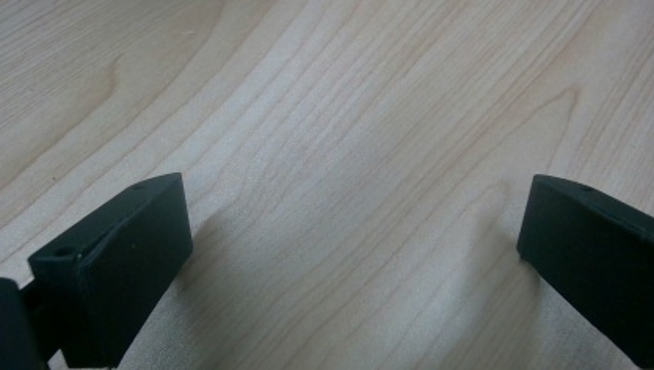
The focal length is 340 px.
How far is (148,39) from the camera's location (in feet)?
0.514

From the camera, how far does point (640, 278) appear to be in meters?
0.063

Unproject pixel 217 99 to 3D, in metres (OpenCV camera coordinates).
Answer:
(-0.046, -0.036, 0.143)

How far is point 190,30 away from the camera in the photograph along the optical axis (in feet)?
0.522

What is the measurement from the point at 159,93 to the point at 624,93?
19.8 cm

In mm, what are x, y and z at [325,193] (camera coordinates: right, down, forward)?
(-1, 3, 125)

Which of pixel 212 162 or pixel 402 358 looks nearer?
pixel 402 358

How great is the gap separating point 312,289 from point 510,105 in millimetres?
110

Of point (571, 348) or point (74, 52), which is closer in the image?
point (571, 348)

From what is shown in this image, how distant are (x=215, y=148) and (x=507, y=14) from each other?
0.495ft

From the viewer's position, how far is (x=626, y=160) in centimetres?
13.1

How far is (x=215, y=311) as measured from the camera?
10.8 centimetres

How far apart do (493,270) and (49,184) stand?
0.163 metres

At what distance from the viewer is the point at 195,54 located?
0.153 metres

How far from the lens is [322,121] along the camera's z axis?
0.453 feet

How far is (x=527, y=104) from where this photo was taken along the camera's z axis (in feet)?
0.465

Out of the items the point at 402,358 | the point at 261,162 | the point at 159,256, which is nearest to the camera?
the point at 159,256

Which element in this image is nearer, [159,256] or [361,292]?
[159,256]

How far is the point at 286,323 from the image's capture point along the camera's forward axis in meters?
0.107

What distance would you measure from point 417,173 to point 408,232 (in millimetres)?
24

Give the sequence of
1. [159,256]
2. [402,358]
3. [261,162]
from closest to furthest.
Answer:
[159,256] → [402,358] → [261,162]

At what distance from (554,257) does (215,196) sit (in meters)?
0.106

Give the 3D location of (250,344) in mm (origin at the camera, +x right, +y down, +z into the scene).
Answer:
(-24, 49, 104)
